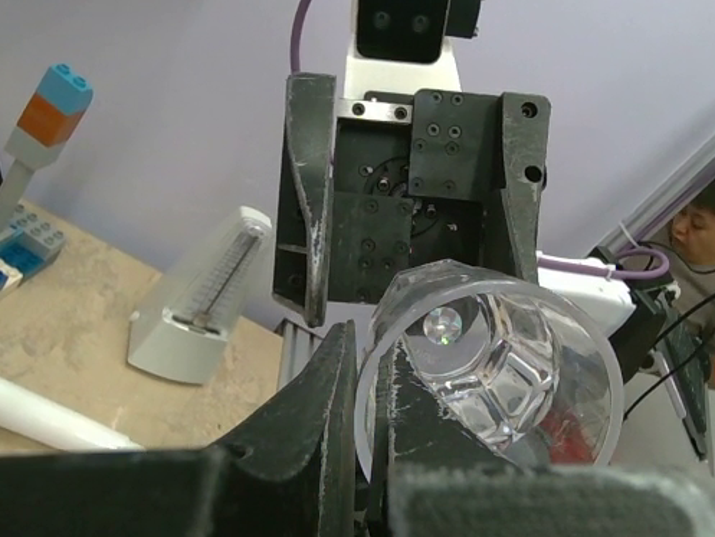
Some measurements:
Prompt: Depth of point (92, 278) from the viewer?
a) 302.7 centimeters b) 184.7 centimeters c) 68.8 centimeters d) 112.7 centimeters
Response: c

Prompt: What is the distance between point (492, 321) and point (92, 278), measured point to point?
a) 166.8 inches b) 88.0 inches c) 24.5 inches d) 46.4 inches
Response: c

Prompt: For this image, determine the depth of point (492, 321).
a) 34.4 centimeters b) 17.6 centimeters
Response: b

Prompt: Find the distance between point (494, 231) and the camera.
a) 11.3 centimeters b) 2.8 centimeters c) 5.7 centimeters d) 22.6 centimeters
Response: d

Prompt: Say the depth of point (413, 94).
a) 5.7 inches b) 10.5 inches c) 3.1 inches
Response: b

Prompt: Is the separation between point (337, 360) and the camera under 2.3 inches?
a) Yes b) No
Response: b

